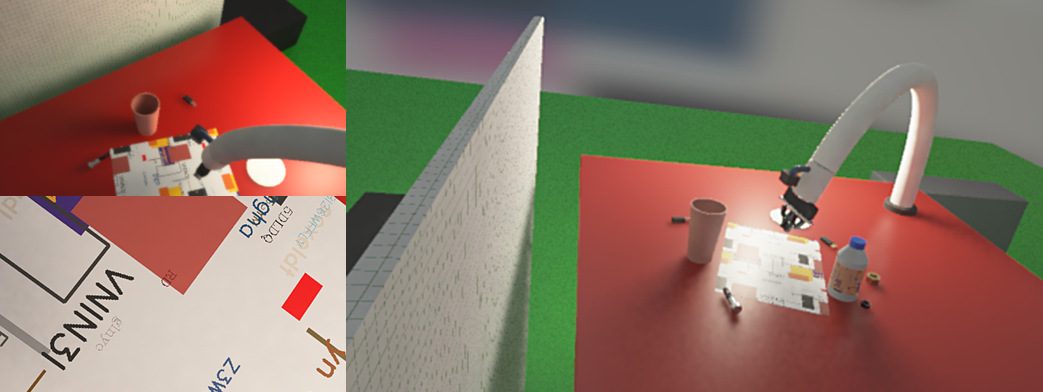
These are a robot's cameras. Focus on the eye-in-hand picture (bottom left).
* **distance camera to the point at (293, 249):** 162 millimetres.
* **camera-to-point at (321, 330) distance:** 158 millimetres.
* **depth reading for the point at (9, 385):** 147 millimetres.
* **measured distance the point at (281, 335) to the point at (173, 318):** 46 millimetres.
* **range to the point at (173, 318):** 154 millimetres.
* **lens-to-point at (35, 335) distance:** 150 millimetres.
